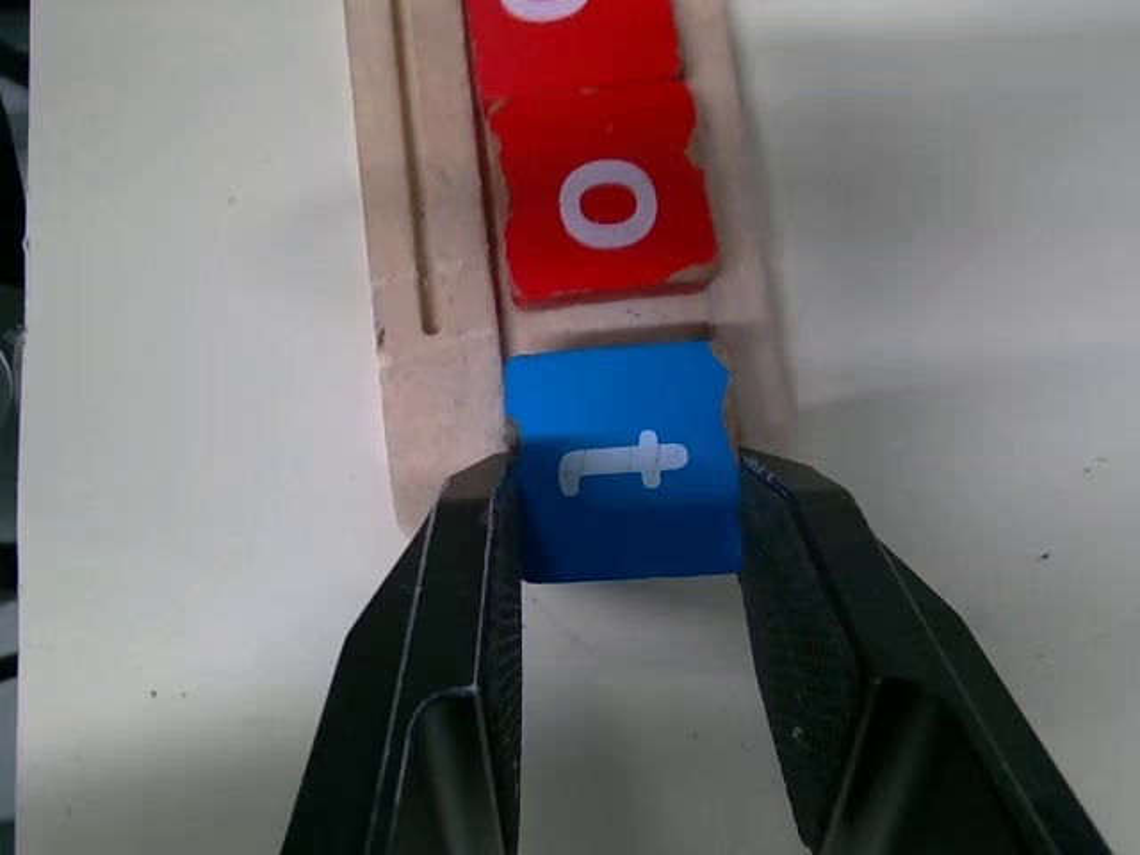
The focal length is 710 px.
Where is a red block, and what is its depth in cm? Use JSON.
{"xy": [611, 218], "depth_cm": 10.6}
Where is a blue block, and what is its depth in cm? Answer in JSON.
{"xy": [627, 476], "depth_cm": 9.3}
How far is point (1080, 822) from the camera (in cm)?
5.2
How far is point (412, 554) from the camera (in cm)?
7.1
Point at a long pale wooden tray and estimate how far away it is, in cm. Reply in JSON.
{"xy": [446, 330], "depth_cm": 11.2}
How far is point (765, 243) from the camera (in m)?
0.117
